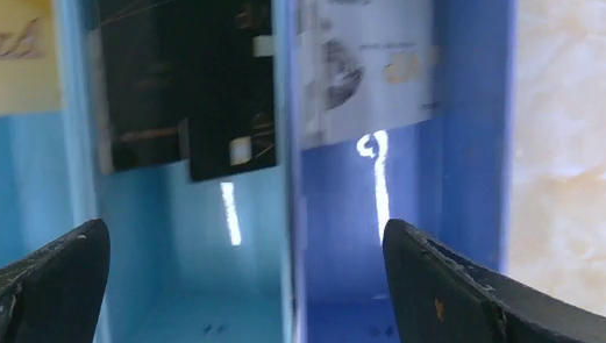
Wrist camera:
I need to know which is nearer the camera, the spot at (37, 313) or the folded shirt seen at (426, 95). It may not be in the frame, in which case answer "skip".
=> skip
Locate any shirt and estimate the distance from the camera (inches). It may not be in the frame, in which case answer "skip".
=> skip
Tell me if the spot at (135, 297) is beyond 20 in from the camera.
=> No.
